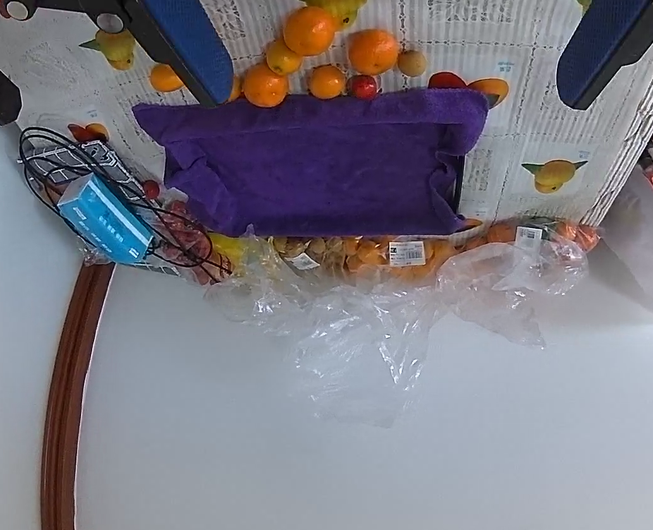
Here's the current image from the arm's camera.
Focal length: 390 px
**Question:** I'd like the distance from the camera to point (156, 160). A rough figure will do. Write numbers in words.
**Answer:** Forty-eight centimetres

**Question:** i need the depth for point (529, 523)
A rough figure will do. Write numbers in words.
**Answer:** Forty-four centimetres

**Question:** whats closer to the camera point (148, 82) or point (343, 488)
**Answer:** Point (148, 82)

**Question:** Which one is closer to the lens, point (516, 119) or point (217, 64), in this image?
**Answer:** Point (217, 64)

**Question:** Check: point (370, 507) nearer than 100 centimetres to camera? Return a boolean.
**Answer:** True

